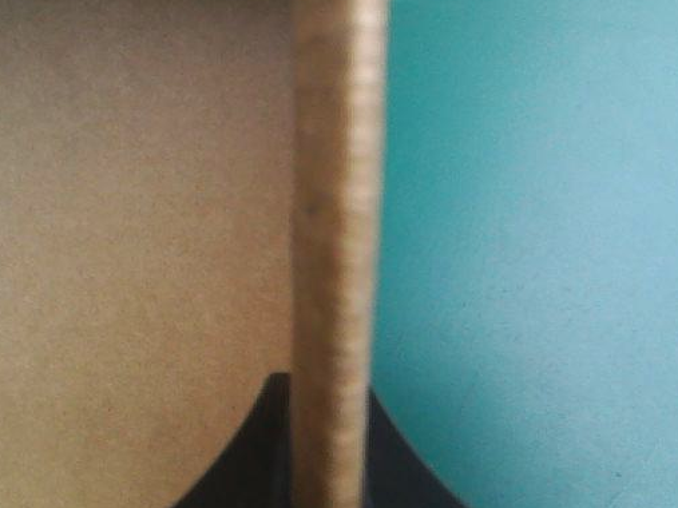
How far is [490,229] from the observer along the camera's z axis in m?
0.39

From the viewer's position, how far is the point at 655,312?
0.35 meters

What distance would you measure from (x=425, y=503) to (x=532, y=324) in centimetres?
30.5

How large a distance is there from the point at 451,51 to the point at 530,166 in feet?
0.33

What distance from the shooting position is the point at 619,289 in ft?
1.19

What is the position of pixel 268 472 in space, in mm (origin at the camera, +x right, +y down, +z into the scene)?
(-9, 28, 85)

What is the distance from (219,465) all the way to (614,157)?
1.179ft

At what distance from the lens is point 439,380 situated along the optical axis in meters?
0.37

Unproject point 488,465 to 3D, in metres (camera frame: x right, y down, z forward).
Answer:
(0.078, 0.110, 0.350)

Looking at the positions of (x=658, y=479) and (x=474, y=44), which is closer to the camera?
(x=658, y=479)

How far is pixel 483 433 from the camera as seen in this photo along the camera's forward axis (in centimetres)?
35.6

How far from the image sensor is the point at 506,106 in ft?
1.37

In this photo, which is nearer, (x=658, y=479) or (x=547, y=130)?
(x=658, y=479)

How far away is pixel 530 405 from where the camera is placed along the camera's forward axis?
35.5 centimetres

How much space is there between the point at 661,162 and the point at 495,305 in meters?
0.12

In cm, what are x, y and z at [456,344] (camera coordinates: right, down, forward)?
(6.6, 5.1, 37.5)

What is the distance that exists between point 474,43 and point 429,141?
2.98 inches

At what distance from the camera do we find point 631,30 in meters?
0.41

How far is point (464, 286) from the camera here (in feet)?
1.26

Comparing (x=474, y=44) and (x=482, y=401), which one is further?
(x=474, y=44)

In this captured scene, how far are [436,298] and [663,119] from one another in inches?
6.51
